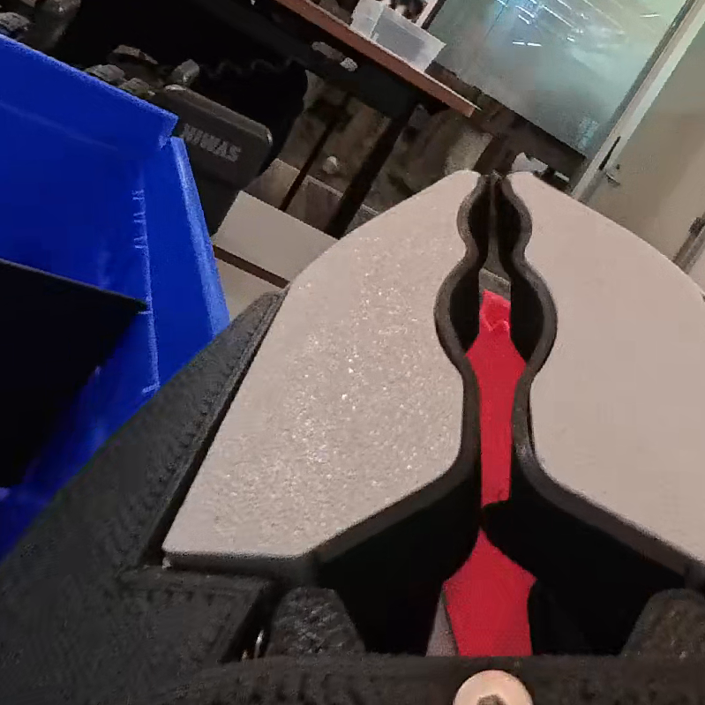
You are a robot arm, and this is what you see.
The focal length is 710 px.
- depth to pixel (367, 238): 10.7 centimetres
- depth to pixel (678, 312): 8.6 centimetres
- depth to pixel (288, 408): 8.4 centimetres
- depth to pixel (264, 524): 7.4 centimetres
